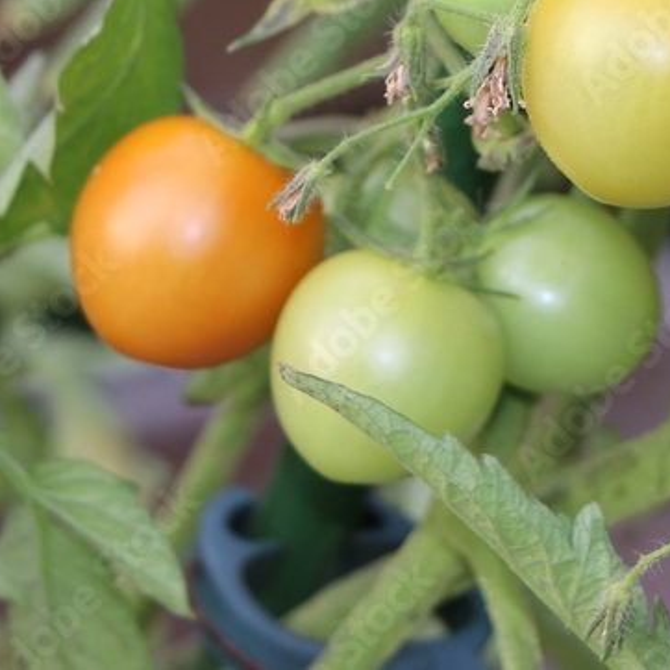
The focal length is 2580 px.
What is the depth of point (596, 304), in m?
0.34
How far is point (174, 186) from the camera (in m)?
0.34
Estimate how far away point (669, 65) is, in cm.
27.6
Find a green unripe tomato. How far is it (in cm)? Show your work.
Location: (384, 358)
Edge pixels: (274, 387), (496, 328)
Apparent span = √((496 − 274)² + (387 − 328)²) = 230 px
Physical span ≈ 2.9 cm
Depth = focal length × physical span / apparent span = 2580 × 2.9 / 230 = 32.5 cm
